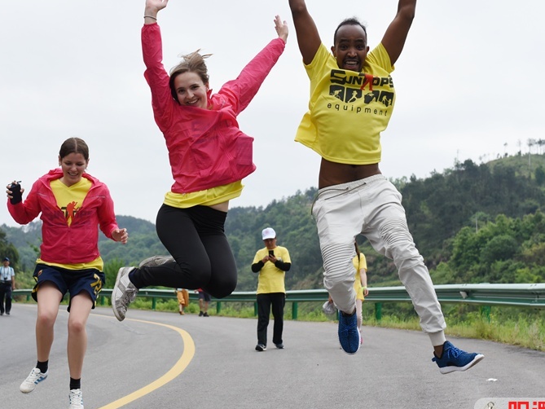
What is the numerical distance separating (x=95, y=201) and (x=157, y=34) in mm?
1511

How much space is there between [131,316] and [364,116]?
869 inches

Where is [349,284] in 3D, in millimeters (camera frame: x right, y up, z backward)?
(550, -577, -6109)

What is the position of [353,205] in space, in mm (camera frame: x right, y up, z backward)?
(587, -8, -6171)

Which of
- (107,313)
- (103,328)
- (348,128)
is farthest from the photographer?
(107,313)

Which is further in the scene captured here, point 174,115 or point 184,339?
point 184,339

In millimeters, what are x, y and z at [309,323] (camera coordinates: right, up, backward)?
(999, -3172, -22693)

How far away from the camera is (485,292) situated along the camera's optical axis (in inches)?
612

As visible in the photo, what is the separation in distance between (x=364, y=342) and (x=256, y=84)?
27.9 feet

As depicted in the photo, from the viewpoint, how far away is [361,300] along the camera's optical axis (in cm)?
1485

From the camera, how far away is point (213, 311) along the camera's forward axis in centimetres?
3157

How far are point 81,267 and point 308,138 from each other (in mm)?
2149

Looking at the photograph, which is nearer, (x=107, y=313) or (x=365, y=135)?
(x=365, y=135)

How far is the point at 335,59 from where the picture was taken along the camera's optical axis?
6345 mm

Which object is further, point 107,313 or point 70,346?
point 107,313

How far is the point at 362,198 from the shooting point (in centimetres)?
616

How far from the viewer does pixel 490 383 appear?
8.90 metres

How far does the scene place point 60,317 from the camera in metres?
26.3

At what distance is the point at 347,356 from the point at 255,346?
2.62 meters

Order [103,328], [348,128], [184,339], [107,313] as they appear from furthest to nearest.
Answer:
[107,313] → [103,328] → [184,339] → [348,128]

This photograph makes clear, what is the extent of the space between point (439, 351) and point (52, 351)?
34.2 ft

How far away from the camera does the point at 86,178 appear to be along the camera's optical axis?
7.05 meters

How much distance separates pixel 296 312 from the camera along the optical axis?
25.1 metres
